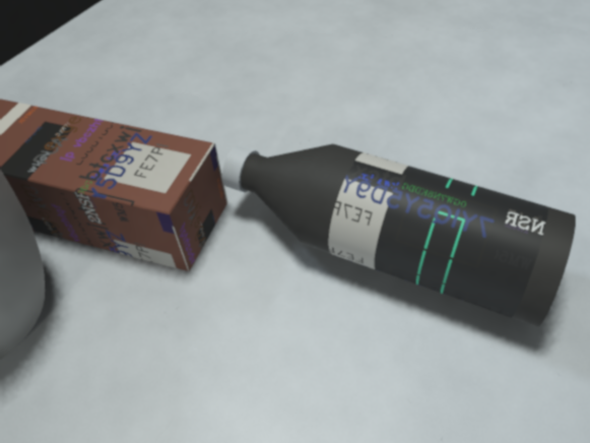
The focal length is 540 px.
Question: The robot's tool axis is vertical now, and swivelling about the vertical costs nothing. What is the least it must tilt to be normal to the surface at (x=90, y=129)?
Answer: Around 0 degrees.

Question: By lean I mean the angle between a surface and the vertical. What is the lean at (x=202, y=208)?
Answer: Around 0 degrees.

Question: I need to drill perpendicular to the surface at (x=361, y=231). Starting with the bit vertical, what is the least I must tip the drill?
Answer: Around 62 degrees.

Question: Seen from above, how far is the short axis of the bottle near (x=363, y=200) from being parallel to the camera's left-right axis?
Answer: Around 60 degrees.

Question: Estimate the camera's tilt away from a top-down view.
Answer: Around 39 degrees.

